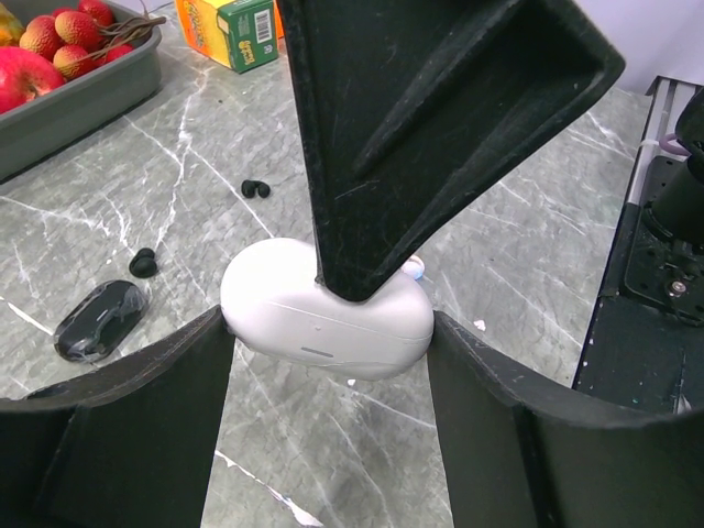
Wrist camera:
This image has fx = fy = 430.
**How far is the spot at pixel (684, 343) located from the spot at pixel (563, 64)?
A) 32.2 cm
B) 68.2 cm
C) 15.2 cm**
A

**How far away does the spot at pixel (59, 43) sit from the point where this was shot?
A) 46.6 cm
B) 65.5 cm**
A

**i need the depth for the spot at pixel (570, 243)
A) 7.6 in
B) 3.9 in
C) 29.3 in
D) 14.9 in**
D

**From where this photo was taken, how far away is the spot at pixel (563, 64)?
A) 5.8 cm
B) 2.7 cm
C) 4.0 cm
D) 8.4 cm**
D

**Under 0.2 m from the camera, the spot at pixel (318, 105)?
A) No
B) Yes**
B

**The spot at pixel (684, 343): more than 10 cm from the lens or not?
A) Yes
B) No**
A

